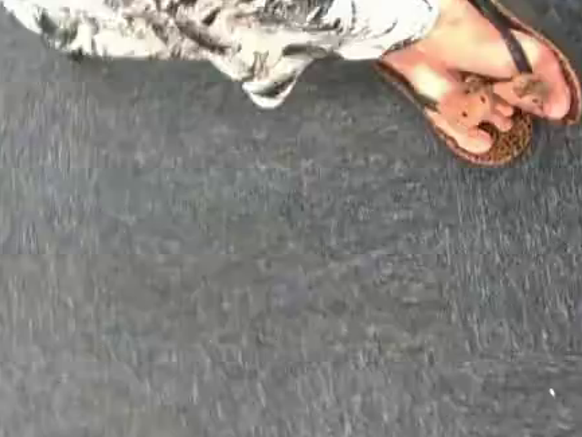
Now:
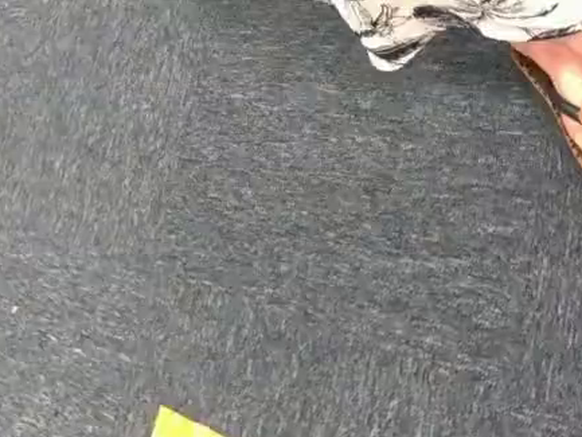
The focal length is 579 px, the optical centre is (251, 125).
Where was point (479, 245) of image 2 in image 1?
[390, 233]
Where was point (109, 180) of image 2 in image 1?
[33, 272]
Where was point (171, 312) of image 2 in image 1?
[130, 381]
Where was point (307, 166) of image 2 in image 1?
[222, 204]
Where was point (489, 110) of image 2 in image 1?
[367, 114]
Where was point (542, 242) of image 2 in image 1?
[440, 216]
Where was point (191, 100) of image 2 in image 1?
[95, 171]
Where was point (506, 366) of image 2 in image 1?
[439, 331]
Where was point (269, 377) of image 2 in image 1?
[241, 411]
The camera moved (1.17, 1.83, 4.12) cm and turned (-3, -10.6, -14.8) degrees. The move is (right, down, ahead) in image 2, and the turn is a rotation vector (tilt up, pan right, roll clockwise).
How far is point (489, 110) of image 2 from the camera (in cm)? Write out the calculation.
Same point in image 1: (367, 114)
Lens distortion: small
With the camera's turn undone = (367, 114) rotated by (3, 10.6, 14.8) degrees = (486, 128)
Shift in y = 128 - 110 = 18 px
Pixels from centre = 128 - 125 = 3 px
Depth = (focal length * move down - pixels from centre * move ahead) / shift = (579 * 1.83 - 3 * 4.12) / 18 = (1059.57 - 12.36) / 18 = 1047.21 / 18 = 58.2 cm
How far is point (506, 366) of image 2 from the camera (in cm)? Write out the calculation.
Same point in image 1: (439, 331)
Lens distortion: small
With the camera's turn undone = (439, 331) rotated by (3, 10.6, 14.8) degrees = (499, 368)
Shift in x = 499 - 506 = -7 px, too small to triangulate
Depth: about 50.8 cm
